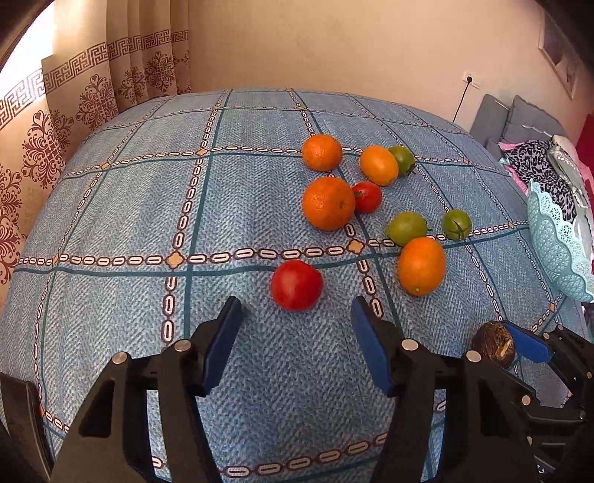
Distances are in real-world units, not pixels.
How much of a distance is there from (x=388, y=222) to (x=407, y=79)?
118.7 centimetres

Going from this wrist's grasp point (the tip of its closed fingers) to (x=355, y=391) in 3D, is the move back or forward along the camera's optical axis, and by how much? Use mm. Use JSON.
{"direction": "back", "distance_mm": 28}

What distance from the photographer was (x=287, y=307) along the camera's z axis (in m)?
0.119

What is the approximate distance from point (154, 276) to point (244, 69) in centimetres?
105.3

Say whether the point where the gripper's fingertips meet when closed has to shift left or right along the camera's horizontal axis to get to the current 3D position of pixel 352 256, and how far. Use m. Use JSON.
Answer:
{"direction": "right", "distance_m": 0.041}

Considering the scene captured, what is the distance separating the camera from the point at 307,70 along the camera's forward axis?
0.827 m

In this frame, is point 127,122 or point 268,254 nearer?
point 268,254

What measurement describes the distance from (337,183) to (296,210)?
0.041 metres

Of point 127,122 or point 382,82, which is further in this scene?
point 382,82

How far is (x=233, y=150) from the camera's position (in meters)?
0.212

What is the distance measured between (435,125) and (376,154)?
0.314m

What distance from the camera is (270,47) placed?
28.42 inches

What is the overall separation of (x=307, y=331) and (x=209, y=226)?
97mm

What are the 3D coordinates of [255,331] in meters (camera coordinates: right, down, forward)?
(-0.021, 0.048, 0.116)

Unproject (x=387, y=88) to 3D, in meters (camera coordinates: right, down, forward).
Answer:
(0.479, -0.798, 0.906)

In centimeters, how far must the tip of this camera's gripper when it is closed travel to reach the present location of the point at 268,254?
3.7

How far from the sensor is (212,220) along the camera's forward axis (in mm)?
157

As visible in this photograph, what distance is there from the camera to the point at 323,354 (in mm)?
115

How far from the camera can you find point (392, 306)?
13.5 cm

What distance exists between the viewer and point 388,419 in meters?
0.091

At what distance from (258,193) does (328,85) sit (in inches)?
40.67

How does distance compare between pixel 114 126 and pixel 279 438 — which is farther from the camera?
pixel 114 126

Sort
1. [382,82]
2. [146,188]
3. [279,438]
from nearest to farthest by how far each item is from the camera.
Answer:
[279,438]
[146,188]
[382,82]

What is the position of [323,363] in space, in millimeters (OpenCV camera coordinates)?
(16, 65, 112)

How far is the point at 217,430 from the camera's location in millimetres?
81

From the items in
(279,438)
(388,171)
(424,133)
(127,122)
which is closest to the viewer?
(279,438)

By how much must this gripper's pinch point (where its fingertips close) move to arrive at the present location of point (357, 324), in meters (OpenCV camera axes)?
(0.031, 0.005, -0.025)
